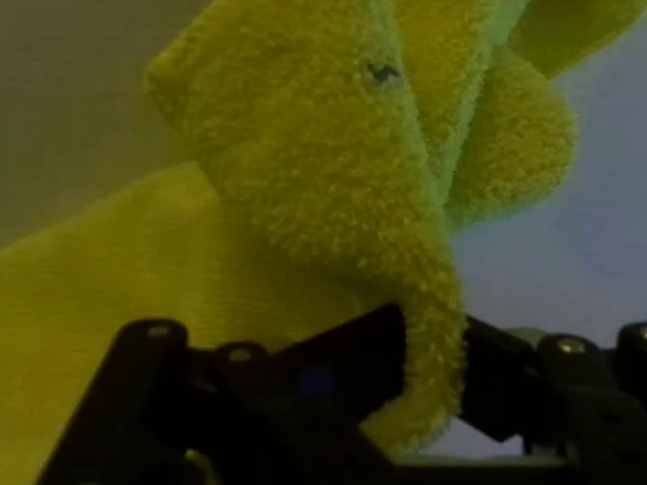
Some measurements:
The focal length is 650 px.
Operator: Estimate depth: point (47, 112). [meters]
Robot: 0.21
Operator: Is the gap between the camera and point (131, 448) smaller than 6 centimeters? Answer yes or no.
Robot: No.
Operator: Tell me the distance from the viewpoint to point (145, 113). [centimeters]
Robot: 22
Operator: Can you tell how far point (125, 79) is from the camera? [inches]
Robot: 9
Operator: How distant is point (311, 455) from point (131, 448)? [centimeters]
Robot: 3
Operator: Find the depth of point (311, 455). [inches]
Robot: 3
